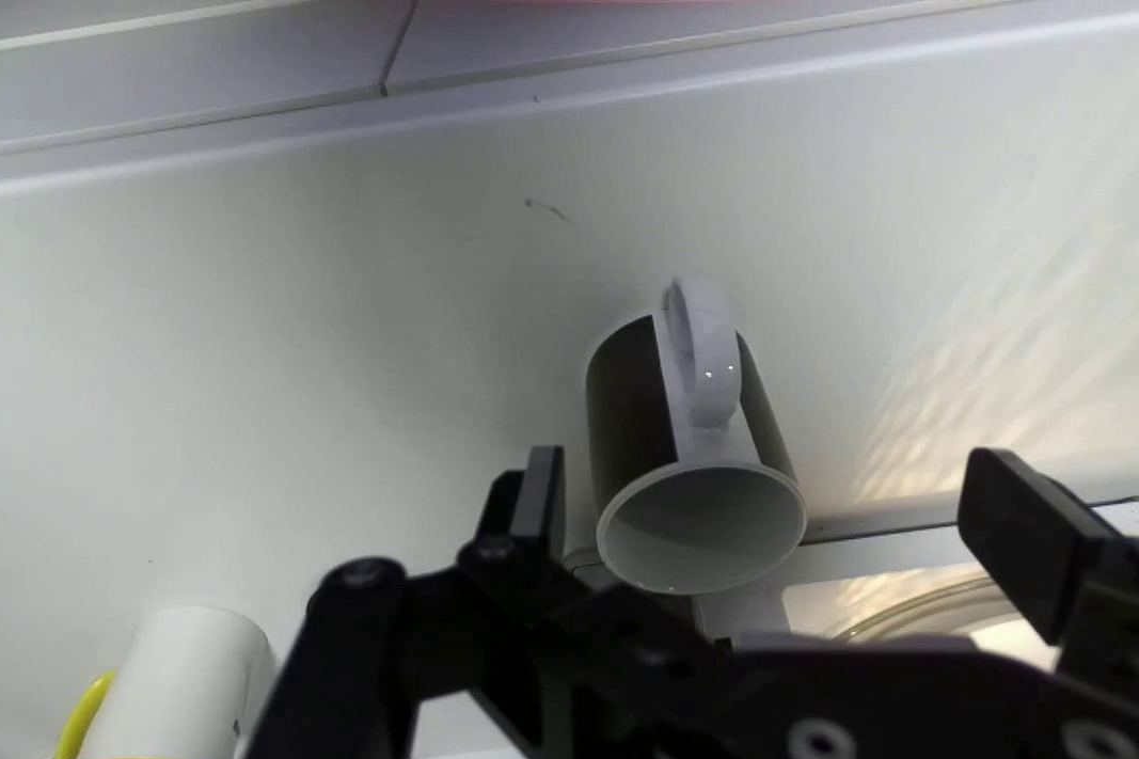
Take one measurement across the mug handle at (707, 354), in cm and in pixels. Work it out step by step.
Real size ≈ 6.3 cm
Edges: (688, 278), (725, 426)
Size in the image = √((725 − 688)² + (426 − 278)²) = 153 px
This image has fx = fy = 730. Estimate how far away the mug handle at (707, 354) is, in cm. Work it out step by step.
Distance from the camera = focal length × real size ÷ size in the image = 730 × 6.3 ÷ 153 = 30.1 cm
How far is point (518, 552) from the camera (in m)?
0.115
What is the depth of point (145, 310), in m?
0.323
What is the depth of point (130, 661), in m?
0.455
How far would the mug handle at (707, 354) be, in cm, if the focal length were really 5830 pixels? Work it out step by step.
Distance from the camera = focal length × real size ÷ size in the image = 5830 × 6.3 ÷ 153 = 240.1 cm
